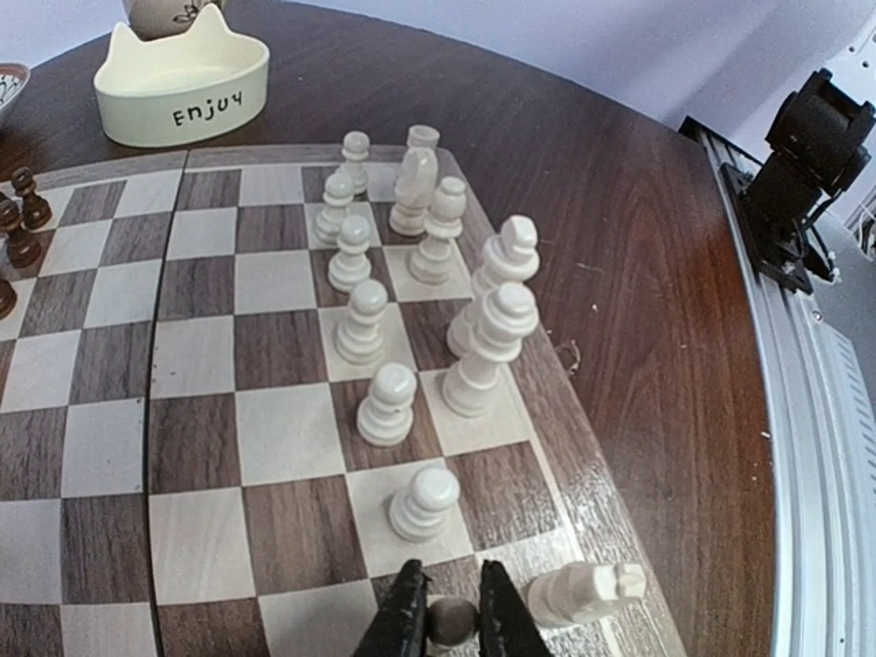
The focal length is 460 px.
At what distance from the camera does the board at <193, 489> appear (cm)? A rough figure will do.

11 cm

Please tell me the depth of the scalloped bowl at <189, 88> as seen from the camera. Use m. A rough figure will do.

0.22 m

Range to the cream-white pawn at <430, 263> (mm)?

172 mm

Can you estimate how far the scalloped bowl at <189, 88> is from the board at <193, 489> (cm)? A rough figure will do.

24 cm

